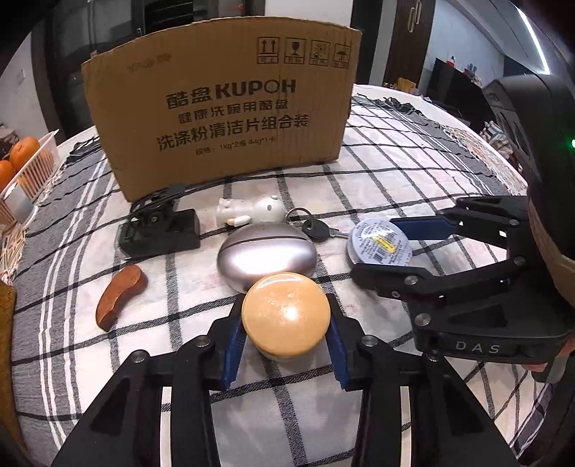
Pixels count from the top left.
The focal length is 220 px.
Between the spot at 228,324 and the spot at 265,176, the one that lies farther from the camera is the spot at 265,176.
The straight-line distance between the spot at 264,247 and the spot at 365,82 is 127.5 inches.
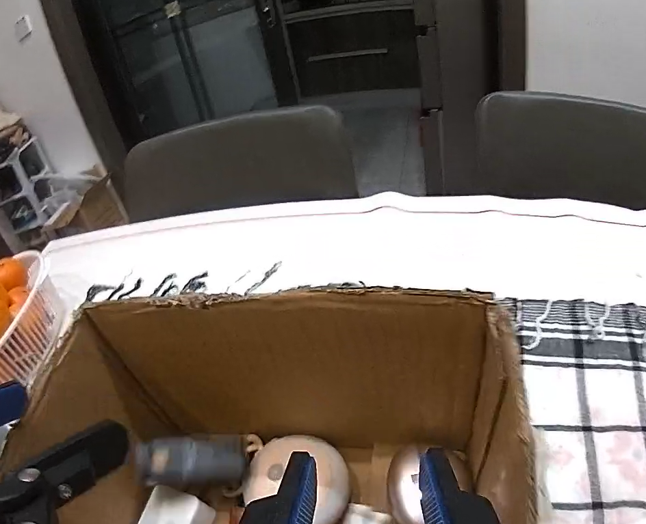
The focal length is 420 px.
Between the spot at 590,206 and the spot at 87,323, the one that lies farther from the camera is the spot at 590,206.
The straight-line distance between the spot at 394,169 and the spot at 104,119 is 54.5 inches.
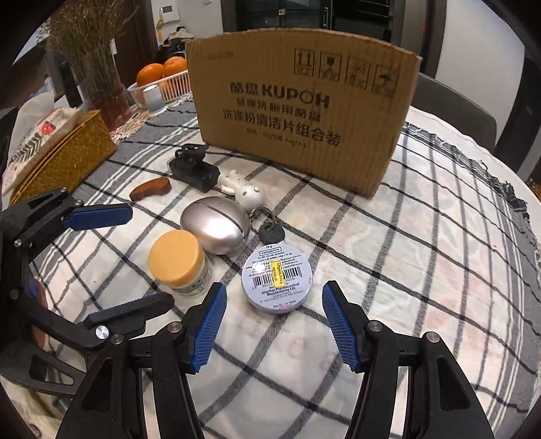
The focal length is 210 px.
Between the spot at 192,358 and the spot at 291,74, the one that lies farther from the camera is the spot at 291,74.
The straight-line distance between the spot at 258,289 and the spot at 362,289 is 3.2 inches.
